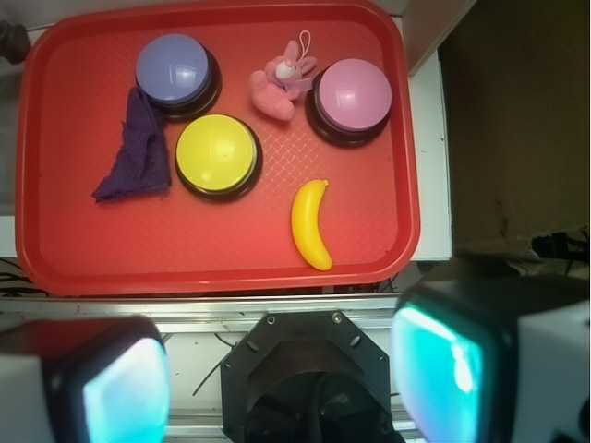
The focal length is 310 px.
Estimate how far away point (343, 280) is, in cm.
29.4
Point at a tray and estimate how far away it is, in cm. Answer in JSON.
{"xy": [56, 257], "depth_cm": 30.0}
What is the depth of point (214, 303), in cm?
29.0
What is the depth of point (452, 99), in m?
0.325
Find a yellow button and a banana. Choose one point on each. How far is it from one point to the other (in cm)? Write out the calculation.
Yellow button: at (217, 154), depth ≈ 27.6 cm
Banana: at (309, 223), depth ≈ 28.8 cm
Difference across the image ≈ 10.6 cm
Depth difference = 28.8 − 27.6 = 1.2 cm
Total distance = √(difference across the image² + depth difference²) = √(10.6² + 1.2²) = 10.7 cm
